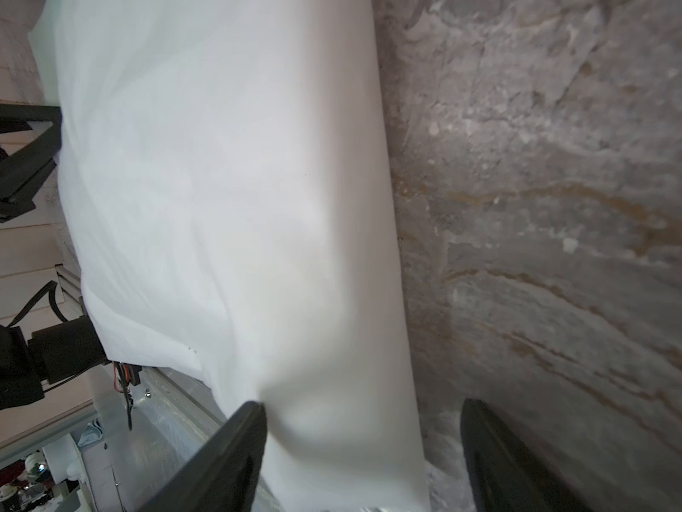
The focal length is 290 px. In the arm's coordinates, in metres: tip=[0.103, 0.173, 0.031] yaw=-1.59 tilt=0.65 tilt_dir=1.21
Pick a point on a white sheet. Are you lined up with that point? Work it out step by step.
White sheet: at (224, 175)
Where the gripper would land if lowered vertically: (405, 378)
Gap right in the picture ≈ -0.030 m
Gap up in the picture ≈ 0.072 m
Picture right, in the arm's axes = (cos(yaw), sin(yaw)) = (cos(-1.59), sin(-1.59)) = (-0.019, -1.000)
Picture up, in the arm's axes = (-sin(yaw), cos(yaw)) = (1.000, -0.019)
Move = gap right × picture right + gap up × picture up = -0.030 × (-0.019, -1.000) + 0.072 × (1.000, -0.019) = (0.073, 0.029) m
Target = tip + move = (0.103, 0.173) + (0.073, 0.029) = (0.176, 0.202) m
Length of the move = √(0.073² + 0.029²) = 0.079 m
Lined up (within 0.02 m)? 0.079 ≥ 0.02, so no
